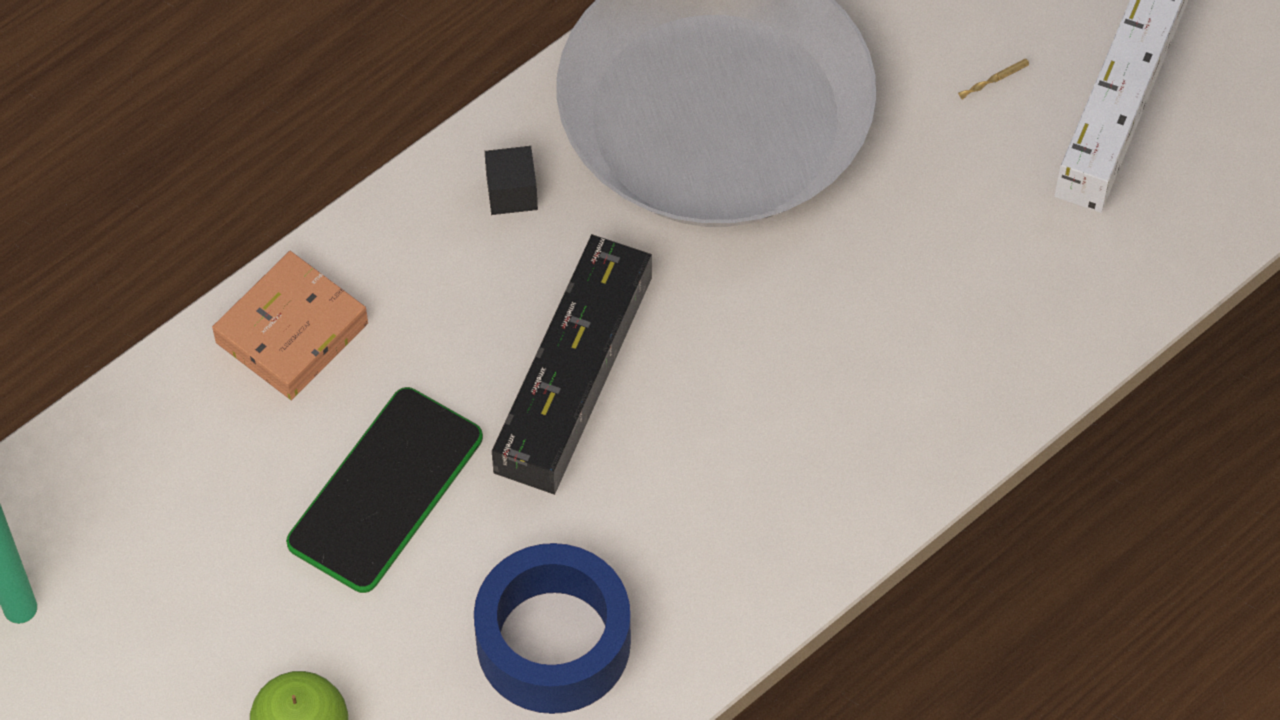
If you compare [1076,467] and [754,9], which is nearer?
[754,9]

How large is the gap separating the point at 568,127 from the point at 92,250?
106.4 centimetres

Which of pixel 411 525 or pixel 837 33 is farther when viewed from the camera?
pixel 837 33

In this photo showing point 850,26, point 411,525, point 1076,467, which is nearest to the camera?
point 411,525

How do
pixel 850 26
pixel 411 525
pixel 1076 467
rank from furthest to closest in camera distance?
pixel 1076 467 → pixel 850 26 → pixel 411 525

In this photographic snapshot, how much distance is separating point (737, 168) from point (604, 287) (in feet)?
0.53

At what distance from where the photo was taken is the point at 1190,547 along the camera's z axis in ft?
10.98

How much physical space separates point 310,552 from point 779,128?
1.616 feet

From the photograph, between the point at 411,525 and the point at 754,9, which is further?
the point at 754,9

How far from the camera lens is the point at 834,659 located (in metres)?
3.29

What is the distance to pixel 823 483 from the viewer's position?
97.60 inches

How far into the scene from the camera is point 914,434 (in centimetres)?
249.8

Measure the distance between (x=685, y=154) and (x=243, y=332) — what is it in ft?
1.19

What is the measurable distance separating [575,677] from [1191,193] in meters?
0.62

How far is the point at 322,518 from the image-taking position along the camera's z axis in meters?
2.46

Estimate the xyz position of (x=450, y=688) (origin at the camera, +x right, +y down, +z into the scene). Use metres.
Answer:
(-0.132, 0.228, 2.403)

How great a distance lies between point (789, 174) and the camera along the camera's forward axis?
2600 mm

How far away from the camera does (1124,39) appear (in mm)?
2609

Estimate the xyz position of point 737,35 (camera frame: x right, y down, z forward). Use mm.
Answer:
(75, -250, 2660)

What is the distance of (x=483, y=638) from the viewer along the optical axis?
93.25 inches

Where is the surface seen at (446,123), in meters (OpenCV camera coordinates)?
(-0.147, -0.180, 2.627)

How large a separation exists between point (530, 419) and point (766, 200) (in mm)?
269

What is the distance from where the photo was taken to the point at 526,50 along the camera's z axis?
3.62 meters
